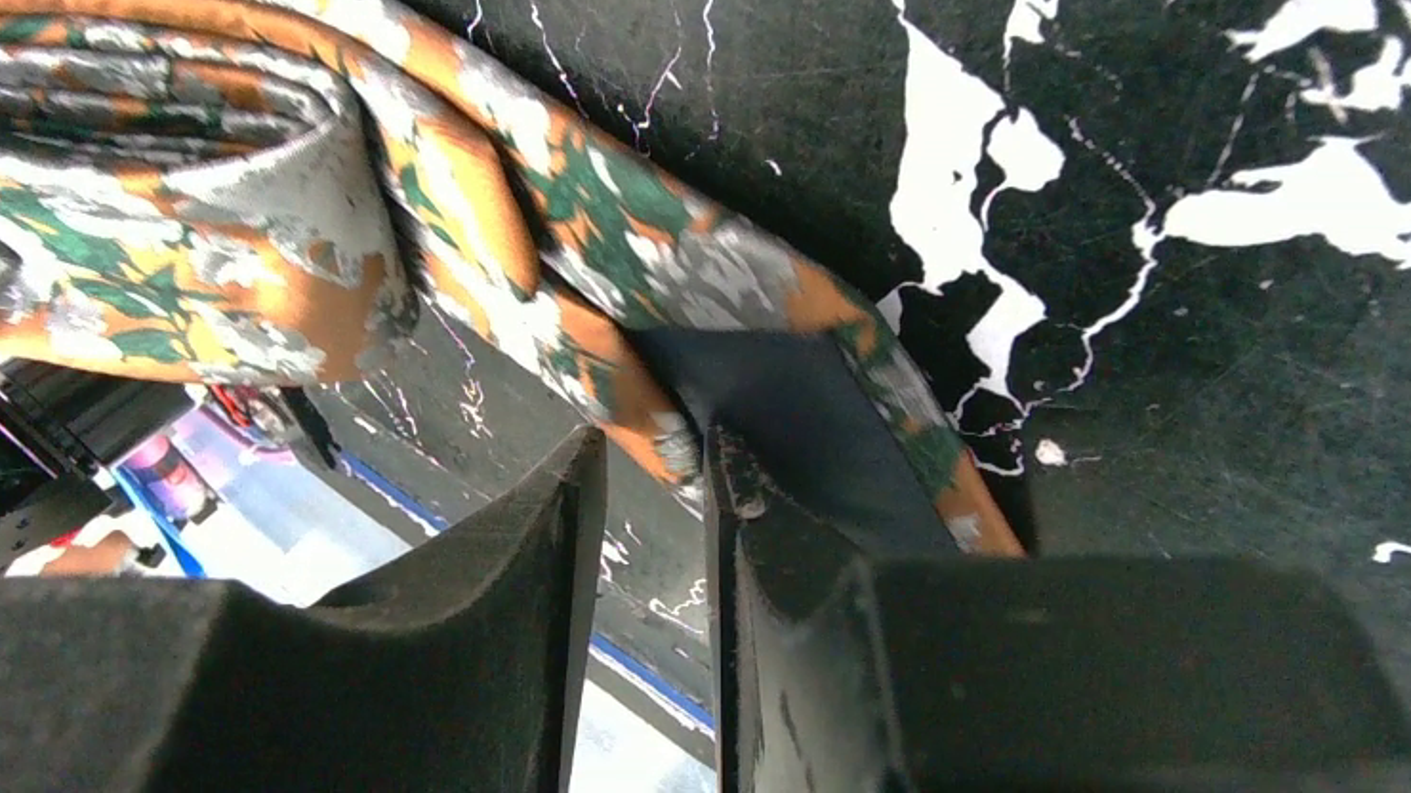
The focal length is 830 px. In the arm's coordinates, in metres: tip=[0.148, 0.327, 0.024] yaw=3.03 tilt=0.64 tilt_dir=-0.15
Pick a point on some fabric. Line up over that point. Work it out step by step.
Fabric: at (245, 155)
Going straight down, the gripper lands at: (650, 441)
Gap right in the picture ≈ -0.056 m
Gap up in the picture ≈ 0.051 m
Picture right, in the arm's axes = (cos(yaw), sin(yaw)) = (cos(3.03), sin(3.03)) = (-0.994, 0.111)
Picture up, in the arm's axes = (-sin(yaw), cos(yaw)) = (-0.111, -0.994)
Move = gap right · picture right + gap up · picture up = -0.056 · (-0.994, 0.111) + 0.051 · (-0.111, -0.994) = (0.050, -0.057) m
Target = tip + move = (0.148, 0.327) + (0.050, -0.057) = (0.198, 0.270) m
Distance to move = √(0.050² + (-0.057)²) = 0.076 m
Lined up already (within 0.02 m)? 0.076 ≥ 0.02, so no
